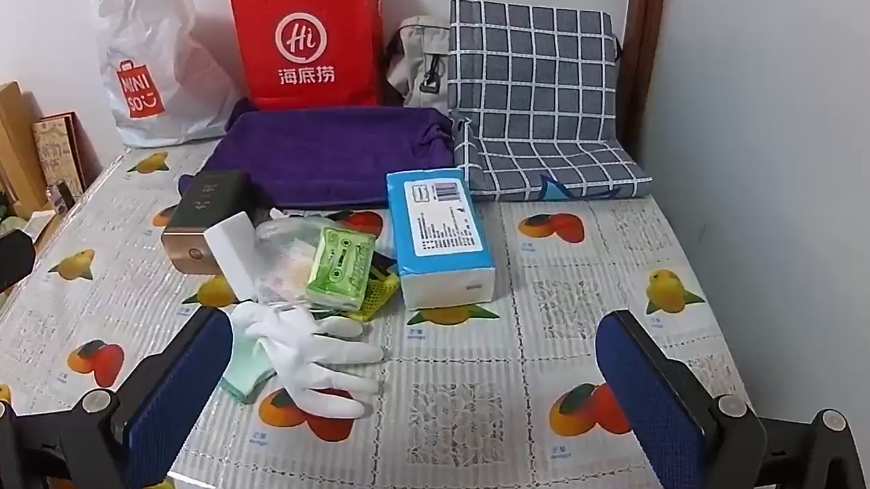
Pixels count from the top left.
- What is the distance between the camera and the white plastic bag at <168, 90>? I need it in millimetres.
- 585 mm.
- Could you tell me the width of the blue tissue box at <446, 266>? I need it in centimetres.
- I'd estimate 8.6 cm.
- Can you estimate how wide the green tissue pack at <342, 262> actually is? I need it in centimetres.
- Close to 5.3 cm.
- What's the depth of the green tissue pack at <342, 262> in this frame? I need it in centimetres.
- Maybe 38.3 cm.
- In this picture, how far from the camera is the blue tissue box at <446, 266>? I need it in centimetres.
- About 38.1 cm.
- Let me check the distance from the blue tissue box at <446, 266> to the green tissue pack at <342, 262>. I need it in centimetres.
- Looks like 9.5 cm.
